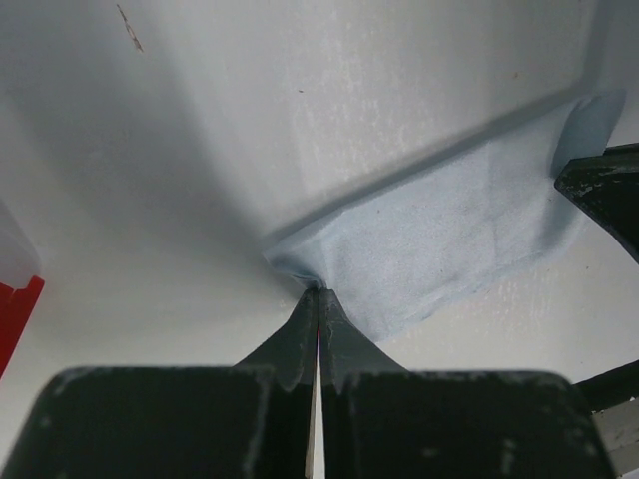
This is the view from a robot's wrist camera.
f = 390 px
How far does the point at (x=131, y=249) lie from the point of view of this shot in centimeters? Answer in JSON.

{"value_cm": 12.3}

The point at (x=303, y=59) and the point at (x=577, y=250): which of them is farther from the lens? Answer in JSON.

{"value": "point at (x=577, y=250)"}

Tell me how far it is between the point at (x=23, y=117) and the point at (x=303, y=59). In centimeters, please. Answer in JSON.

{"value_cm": 7.4}

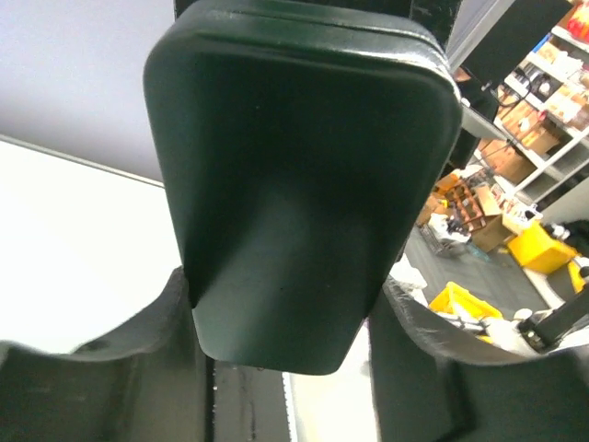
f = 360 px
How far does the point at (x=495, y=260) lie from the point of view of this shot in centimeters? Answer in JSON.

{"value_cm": 387.8}

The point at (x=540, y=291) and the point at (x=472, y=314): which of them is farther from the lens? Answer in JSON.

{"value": "point at (x=540, y=291)"}

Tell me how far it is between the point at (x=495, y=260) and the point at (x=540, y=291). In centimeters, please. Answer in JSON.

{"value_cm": 59.8}

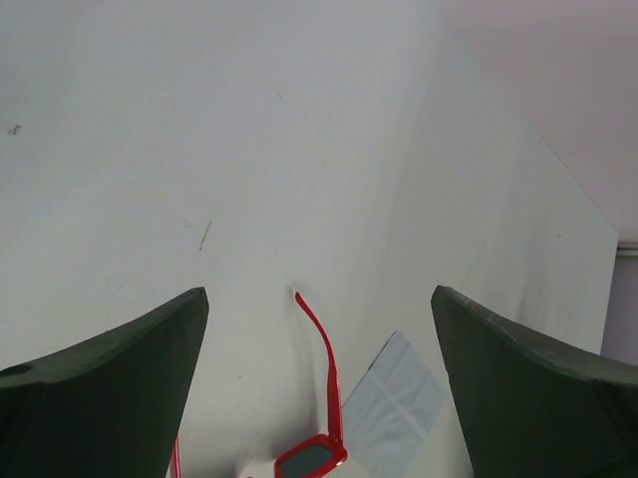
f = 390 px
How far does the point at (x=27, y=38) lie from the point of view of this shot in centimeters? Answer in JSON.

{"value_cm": 24.4}

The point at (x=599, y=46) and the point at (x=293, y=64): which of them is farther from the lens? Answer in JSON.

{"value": "point at (x=599, y=46)"}

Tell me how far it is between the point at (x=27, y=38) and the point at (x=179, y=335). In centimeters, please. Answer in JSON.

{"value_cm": 24.5}

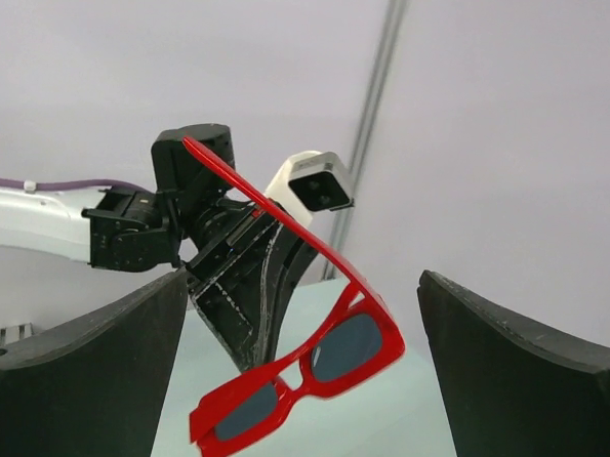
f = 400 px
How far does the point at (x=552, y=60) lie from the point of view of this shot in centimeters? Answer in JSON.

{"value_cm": 62.9}

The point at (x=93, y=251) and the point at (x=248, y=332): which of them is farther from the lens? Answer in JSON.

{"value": "point at (x=93, y=251)"}

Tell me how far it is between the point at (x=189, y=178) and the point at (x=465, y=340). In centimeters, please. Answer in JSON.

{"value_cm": 29.3}

